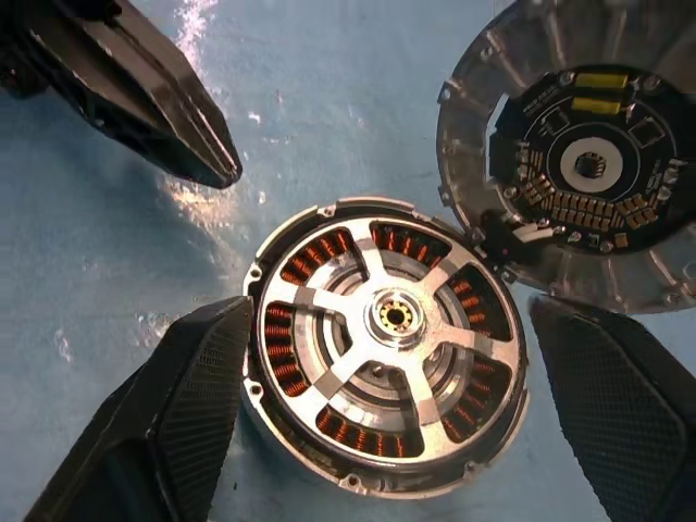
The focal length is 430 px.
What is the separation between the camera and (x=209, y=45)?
0.222 metres

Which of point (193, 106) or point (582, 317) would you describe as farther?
point (193, 106)

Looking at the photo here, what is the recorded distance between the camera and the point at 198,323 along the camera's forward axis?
8.0 cm

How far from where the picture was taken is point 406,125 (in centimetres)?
23.7

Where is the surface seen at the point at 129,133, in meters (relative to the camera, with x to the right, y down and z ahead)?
(-0.064, -0.039, 0.129)

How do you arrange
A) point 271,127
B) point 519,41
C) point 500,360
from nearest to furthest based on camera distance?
point 519,41
point 500,360
point 271,127

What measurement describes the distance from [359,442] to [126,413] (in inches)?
3.03

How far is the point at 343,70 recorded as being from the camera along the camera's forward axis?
246mm

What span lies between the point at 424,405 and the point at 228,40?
208 mm

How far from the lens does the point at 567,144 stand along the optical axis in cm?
12.4

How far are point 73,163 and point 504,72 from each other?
16.5cm

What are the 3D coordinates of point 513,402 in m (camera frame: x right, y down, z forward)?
(0.054, 0.045, 0.135)

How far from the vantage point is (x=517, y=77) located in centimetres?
12.1

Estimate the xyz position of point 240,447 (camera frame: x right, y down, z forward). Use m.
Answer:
(-0.034, 0.062, 0.142)

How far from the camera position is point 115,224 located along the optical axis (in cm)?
16.8

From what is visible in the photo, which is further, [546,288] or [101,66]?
[546,288]

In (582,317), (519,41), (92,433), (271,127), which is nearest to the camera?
(92,433)

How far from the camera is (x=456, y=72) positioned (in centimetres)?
13.0

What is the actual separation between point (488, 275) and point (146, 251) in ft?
0.425

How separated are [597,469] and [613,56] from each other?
96 millimetres

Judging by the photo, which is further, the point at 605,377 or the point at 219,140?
the point at 219,140

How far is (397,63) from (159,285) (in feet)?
0.641

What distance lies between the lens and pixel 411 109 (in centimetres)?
24.5
